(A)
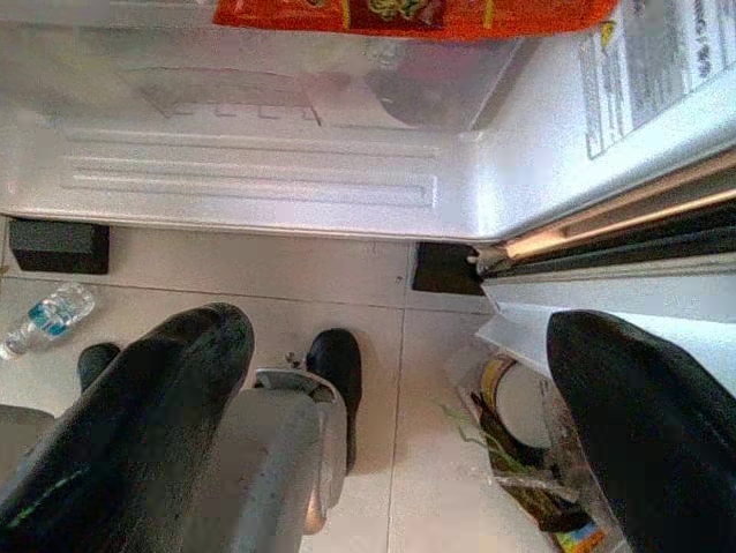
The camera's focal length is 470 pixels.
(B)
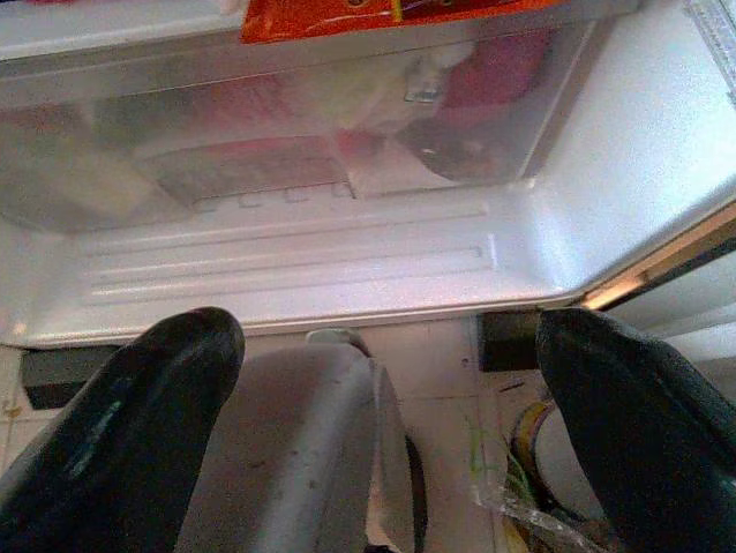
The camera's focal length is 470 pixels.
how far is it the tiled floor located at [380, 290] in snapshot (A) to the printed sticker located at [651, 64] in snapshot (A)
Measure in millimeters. Around 475 millimetres.
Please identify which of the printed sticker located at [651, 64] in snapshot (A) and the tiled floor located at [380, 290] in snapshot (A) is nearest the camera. The printed sticker.
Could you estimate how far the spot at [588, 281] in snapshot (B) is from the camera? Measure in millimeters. 421 millimetres.
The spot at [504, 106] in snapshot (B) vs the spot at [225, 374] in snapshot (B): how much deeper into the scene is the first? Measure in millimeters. The spot at [504, 106] in snapshot (B) is 268 millimetres farther back.
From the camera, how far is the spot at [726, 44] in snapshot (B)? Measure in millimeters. It's about 222 millimetres away.
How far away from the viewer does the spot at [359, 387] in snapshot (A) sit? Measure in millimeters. Estimated at 648 millimetres.
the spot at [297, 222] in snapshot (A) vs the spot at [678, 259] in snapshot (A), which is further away The more distant is the spot at [297, 222] in snapshot (A).
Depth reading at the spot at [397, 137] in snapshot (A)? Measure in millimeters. About 557 millimetres.
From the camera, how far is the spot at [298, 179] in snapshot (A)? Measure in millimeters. Depth: 570 millimetres.
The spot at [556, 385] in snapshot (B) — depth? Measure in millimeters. About 97 millimetres from the camera.
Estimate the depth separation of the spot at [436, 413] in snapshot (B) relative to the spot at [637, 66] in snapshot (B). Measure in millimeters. 254 millimetres behind.
